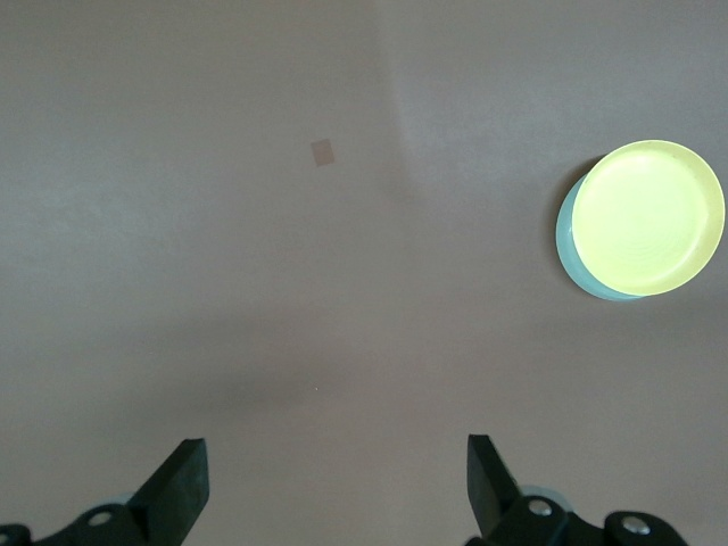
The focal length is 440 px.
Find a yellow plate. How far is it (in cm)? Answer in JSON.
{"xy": [648, 221], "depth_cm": 54.1}
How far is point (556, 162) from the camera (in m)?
0.550
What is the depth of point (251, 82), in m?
0.536
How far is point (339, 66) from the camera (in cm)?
53.4
